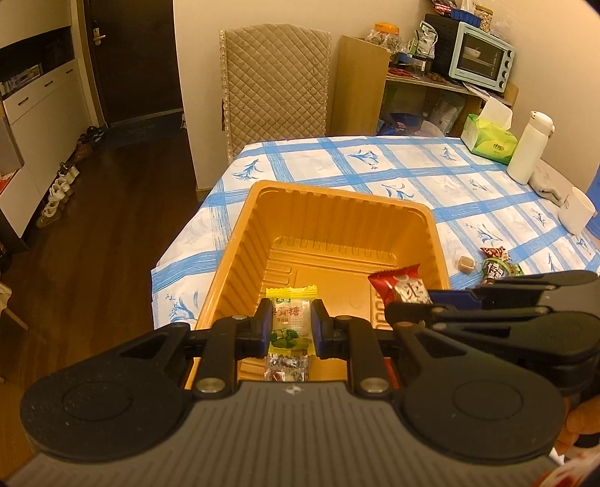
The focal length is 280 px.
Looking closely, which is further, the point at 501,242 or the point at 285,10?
the point at 285,10

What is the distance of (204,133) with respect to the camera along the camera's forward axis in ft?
4.052

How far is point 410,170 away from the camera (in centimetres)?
47.9

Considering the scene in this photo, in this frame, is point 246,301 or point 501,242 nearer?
point 246,301

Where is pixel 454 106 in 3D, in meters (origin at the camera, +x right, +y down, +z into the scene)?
(0.800, -0.645, 1.106)

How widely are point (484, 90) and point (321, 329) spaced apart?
1.488 meters

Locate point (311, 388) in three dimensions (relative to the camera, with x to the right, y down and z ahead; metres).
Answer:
(0.004, 0.036, 0.059)

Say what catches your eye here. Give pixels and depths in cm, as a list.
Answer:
- yellow-and-green candy [290, 322]: 14.4 cm
- orange tray [338, 209]: 31.4 cm

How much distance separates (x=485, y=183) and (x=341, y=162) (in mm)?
318

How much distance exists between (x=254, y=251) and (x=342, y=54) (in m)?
1.170

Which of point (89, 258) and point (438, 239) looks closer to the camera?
point (438, 239)

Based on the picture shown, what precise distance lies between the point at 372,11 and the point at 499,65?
700 mm

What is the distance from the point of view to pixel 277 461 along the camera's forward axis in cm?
3.8

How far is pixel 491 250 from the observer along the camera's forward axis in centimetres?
33.0

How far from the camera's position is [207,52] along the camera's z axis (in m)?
0.948

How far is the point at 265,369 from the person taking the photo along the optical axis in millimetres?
216

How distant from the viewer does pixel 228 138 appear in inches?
40.76

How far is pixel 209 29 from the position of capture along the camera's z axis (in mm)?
876
